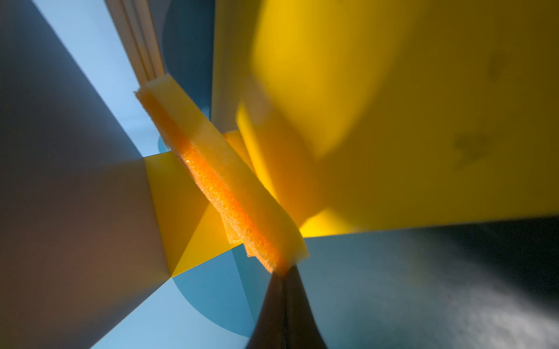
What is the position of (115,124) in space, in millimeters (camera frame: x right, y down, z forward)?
(-205, -43, 243)

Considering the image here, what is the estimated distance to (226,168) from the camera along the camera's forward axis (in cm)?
10.0

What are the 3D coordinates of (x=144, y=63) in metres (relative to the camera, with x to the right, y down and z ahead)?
(-0.142, -0.095, 0.204)

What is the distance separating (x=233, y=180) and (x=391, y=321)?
4.07 inches

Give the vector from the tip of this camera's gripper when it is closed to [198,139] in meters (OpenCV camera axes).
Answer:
(-0.042, -0.061, 0.010)

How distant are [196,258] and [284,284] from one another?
307mm

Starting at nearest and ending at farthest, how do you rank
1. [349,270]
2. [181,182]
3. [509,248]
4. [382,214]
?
[509,248]
[382,214]
[349,270]
[181,182]

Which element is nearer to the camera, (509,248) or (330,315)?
(509,248)

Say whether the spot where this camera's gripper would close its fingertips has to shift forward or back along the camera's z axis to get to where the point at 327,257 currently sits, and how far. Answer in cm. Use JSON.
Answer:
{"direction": "forward", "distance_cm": 4.1}

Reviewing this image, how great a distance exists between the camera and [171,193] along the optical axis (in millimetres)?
344

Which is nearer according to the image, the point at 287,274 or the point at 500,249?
the point at 500,249

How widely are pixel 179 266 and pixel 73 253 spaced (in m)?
0.230

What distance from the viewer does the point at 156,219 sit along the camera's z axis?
31.9 cm

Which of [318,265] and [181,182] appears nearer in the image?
[318,265]

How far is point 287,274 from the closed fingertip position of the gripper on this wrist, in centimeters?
1.3

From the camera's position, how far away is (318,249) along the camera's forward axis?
14.5cm

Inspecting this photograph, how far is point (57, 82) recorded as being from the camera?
5.68 inches

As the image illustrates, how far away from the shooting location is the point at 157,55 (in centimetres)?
20.0

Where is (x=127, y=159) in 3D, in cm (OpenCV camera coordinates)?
(-20.3, -0.2, 26.0)

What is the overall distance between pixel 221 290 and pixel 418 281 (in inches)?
29.24

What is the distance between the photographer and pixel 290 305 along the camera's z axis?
0.223 ft

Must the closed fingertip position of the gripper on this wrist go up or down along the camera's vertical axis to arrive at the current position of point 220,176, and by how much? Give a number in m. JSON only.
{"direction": "up", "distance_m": 0.043}

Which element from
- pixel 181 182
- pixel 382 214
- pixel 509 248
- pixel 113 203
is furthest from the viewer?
pixel 181 182

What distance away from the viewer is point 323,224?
4.39 inches

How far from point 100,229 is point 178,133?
0.385 feet

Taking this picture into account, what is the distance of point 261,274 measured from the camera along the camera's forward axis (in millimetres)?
351

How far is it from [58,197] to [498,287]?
206 mm
